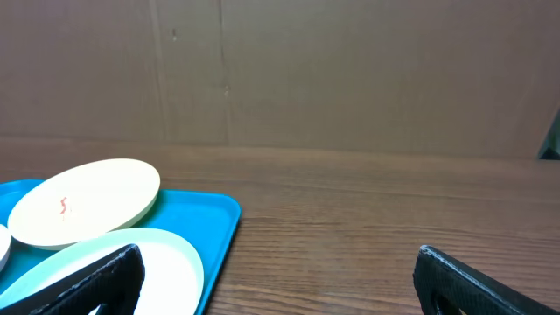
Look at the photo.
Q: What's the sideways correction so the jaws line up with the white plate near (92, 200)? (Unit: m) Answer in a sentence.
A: Lining my fingers up with the white plate near (92, 200) takes a sideways move of 0.280 m left.
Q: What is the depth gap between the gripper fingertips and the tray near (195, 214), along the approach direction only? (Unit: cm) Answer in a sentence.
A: For the fingertips to be even with the tray near (195, 214), the arm must advance 26.3 cm.
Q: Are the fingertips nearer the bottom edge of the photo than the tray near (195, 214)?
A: Yes.
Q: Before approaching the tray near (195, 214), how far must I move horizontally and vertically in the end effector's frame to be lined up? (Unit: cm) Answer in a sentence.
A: It's 11.9 cm left and 17.4 cm down in the gripper's frame.
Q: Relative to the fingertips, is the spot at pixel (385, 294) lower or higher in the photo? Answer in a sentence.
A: The spot at pixel (385, 294) is lower in the photo.
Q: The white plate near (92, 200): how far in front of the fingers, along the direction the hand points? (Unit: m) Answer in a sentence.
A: Looking down the gripper's axis, the fingertips are behind the white plate near (92, 200) by 0.283 m.
